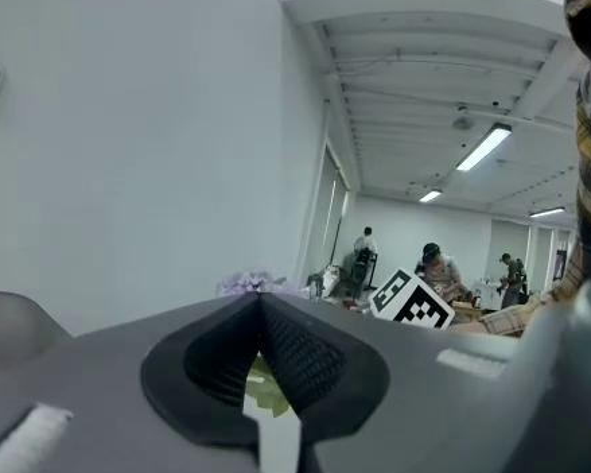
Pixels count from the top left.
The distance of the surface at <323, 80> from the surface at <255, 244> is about 159 cm.
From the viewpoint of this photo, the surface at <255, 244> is 111 cm away.
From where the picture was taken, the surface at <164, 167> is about 49 cm away.
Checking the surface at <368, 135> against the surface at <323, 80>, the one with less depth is the surface at <323, 80>.
